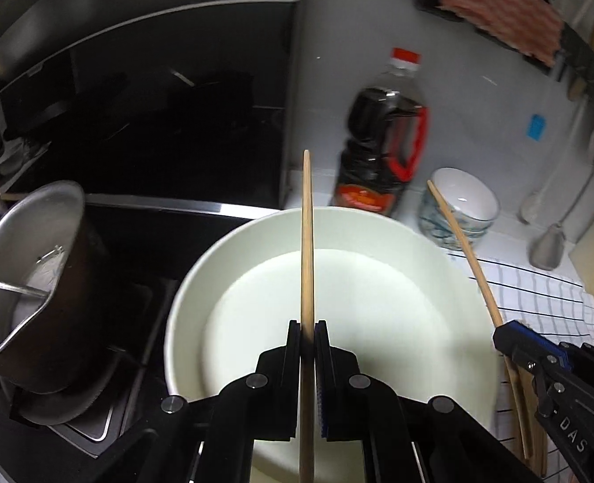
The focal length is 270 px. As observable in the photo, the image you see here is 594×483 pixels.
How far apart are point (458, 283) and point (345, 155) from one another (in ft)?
0.663

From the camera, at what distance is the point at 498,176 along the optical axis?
1.223 ft

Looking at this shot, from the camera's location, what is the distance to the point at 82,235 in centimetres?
15.5

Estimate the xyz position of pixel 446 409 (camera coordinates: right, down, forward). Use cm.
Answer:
(4.2, 4.7, 5.7)

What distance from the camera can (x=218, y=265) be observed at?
247mm

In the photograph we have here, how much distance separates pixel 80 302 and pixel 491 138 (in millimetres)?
547

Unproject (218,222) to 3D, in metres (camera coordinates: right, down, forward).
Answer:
(-0.114, -0.028, 0.382)

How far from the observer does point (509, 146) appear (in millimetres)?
329

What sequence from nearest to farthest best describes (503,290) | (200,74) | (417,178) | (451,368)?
(451,368)
(200,74)
(503,290)
(417,178)

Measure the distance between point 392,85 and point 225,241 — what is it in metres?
0.242

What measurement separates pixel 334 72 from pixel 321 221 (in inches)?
8.37

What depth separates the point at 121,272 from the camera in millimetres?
304

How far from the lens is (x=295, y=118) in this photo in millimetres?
377

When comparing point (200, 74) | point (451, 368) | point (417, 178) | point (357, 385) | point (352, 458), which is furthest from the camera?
point (417, 178)

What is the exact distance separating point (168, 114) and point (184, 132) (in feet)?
0.114

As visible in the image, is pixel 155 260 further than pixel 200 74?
Yes

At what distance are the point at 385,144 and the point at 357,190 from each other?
68mm

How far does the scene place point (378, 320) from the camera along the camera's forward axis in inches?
10.34

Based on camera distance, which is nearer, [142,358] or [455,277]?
[142,358]

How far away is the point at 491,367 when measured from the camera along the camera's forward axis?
179mm

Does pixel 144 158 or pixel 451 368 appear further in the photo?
pixel 144 158

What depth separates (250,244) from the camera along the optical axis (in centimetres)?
27.3

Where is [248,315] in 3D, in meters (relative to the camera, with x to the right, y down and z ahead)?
(-0.048, 0.072, 0.256)
